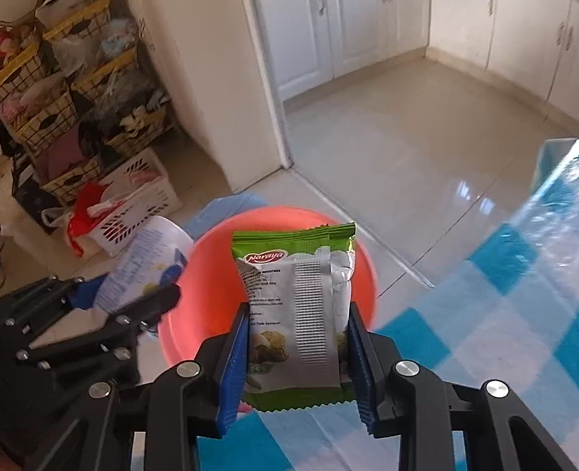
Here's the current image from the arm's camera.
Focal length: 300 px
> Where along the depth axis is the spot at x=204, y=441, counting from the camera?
~14.5 centimetres
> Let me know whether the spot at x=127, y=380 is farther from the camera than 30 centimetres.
nope
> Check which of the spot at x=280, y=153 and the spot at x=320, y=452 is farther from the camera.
the spot at x=280, y=153
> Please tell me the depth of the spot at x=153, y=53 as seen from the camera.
~87.6 centimetres
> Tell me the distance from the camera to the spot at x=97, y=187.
~105.0 centimetres
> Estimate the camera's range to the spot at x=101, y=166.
~106.8 centimetres
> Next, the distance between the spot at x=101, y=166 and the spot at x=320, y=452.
~129.3 centimetres
